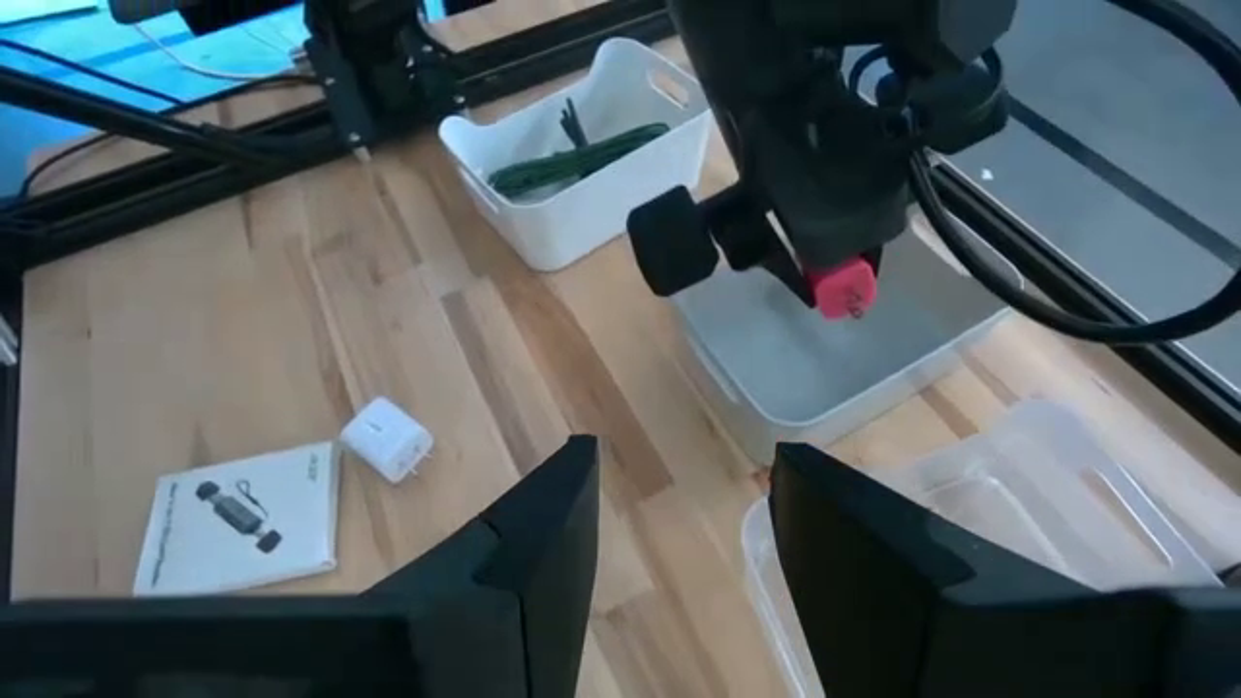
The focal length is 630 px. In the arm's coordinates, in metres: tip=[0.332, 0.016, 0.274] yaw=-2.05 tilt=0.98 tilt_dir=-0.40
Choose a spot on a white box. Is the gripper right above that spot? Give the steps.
White box: pixel (553, 229)
Spot straight below the gripper: (713, 683)
Error right in the picture: about -0.099 m
Error up in the picture: about 0.298 m
Picture right, in the arm's axes = (cos(yaw), sin(yaw)) = (cos(-2.05), sin(-2.05)) = (-0.461, -0.887)
Picture up, in the arm's axes = (-sin(yaw), cos(yaw)) = (0.887, -0.461)
Move = error right * picture right + error up * picture up = -0.099 * (-0.461, -0.887) + 0.298 * (0.887, -0.461) = (0.310, -0.050) m
Target = tip + move = (0.332, 0.016) + (0.310, -0.050) = (0.642, -0.034) m
Distance to move = sqrt(0.310^2 + (-0.050)^2) = 0.314 m
Lined up (within 0.02 m)? 0.314 >= 0.02, so no
